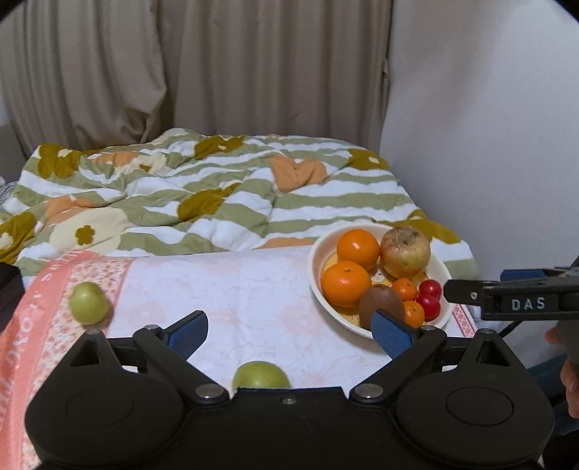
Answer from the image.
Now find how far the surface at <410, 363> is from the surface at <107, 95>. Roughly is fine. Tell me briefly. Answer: roughly 148 centimetres
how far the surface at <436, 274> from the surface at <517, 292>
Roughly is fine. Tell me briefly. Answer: ~22 centimetres
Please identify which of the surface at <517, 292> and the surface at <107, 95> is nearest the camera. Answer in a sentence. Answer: The surface at <517, 292> is in front.
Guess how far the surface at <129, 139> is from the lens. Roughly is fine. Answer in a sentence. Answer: The surface at <129, 139> sits about 113 centimetres away.
